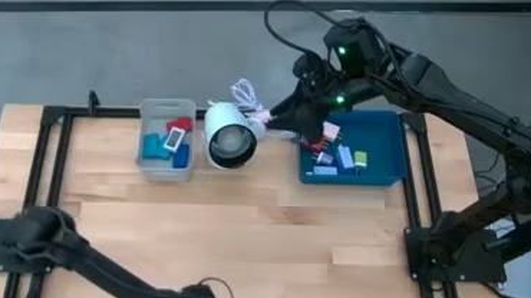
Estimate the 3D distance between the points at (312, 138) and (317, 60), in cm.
13.5
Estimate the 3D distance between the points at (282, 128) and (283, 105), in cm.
6.0
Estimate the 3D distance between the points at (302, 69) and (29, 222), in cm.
48.2
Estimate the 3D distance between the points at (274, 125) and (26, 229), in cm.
43.6
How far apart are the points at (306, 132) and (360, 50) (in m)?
0.144
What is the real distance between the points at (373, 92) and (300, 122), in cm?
12.9
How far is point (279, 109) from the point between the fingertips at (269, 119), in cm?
2.9
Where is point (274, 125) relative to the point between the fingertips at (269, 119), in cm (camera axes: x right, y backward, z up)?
0.7, 3.1, -1.5
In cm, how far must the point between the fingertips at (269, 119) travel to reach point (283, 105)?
3.8
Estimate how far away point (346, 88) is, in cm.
73.3
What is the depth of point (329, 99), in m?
0.749
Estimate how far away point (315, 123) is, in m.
0.713
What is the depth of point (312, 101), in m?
0.761
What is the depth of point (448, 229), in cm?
89.2
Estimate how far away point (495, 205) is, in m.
0.761
